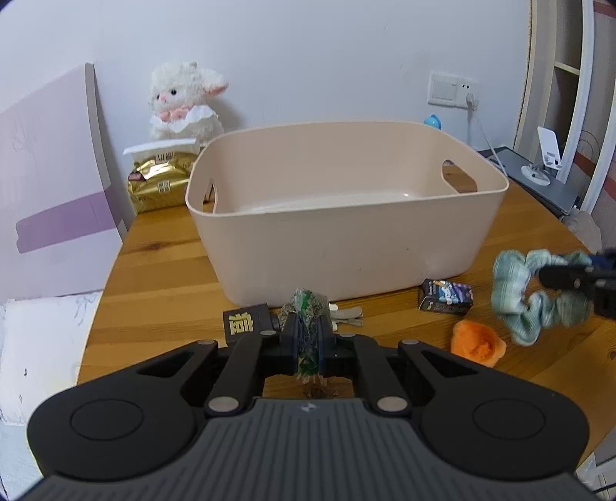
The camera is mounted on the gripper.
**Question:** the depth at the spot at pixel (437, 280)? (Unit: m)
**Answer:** 0.261 m

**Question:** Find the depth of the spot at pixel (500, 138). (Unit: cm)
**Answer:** 72.9 cm

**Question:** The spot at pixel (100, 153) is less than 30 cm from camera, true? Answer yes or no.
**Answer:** no

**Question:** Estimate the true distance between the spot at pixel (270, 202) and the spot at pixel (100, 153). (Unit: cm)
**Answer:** 43.4 cm

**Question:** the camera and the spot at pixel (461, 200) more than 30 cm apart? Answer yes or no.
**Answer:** no

